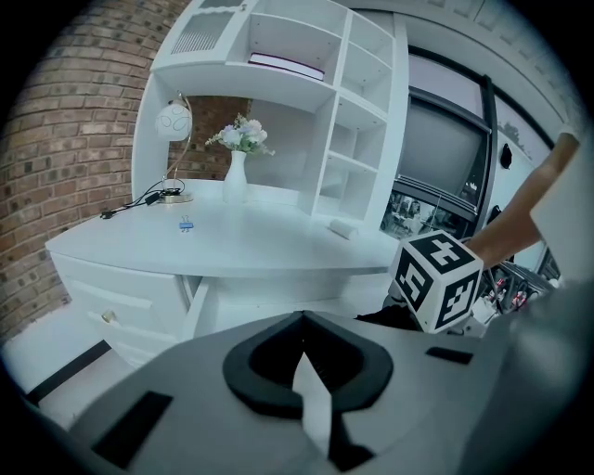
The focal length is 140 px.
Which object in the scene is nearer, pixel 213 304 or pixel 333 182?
pixel 213 304

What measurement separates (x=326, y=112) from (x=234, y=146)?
0.38 m

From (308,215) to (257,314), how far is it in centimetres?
39.5

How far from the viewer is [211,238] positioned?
0.21 metres

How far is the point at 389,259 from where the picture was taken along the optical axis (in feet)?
0.90

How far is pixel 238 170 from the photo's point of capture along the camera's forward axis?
480 millimetres

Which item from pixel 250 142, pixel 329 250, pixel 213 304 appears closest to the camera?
pixel 213 304

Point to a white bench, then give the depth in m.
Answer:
(241, 242), 0.219 m

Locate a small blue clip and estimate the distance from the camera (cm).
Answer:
[186, 224], 22.4 cm

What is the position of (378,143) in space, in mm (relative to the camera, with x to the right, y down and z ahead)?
(358, -447, 514)

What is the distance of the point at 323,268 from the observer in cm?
19.3

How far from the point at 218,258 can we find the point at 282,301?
0.550 feet

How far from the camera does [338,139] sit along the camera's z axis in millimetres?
661

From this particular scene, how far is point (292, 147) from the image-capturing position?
33.71 inches

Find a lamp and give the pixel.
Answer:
(174, 122)

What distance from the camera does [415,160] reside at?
835 millimetres

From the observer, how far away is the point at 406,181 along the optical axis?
0.86m

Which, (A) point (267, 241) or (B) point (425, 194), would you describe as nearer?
(A) point (267, 241)

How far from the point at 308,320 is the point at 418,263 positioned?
11.0 centimetres

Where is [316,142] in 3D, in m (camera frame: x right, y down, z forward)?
(0.071, -0.415, 0.515)
